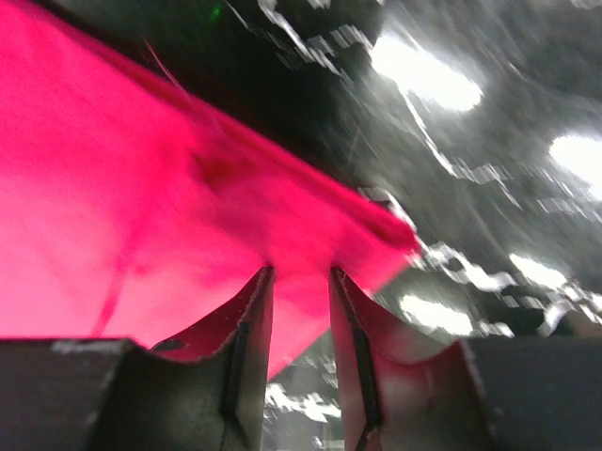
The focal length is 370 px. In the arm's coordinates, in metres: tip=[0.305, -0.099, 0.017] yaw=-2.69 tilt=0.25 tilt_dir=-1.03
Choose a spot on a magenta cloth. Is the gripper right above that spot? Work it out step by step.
Magenta cloth: at (145, 204)
Spot straight below the gripper: (300, 268)
Offset right in the picture ≈ -0.057 m
Offset up in the picture ≈ 0.032 m
Picture right, in the arm's axes = (cos(yaw), sin(yaw)) = (cos(-2.69), sin(-2.69)) = (-0.900, -0.436)
Picture up, in the arm's axes = (-sin(yaw), cos(yaw)) = (0.436, -0.900)
Move = offset right × picture right + offset up × picture up = -0.057 × (-0.900, -0.436) + 0.032 × (0.436, -0.900) = (0.065, -0.004) m
Target = tip + move = (0.305, -0.099) + (0.065, -0.004) = (0.370, -0.103) m
Length of the move = √(0.065² + (-0.004)²) = 0.065 m
Lined up (within 0.02 m)? 0.065 ≥ 0.02, so no
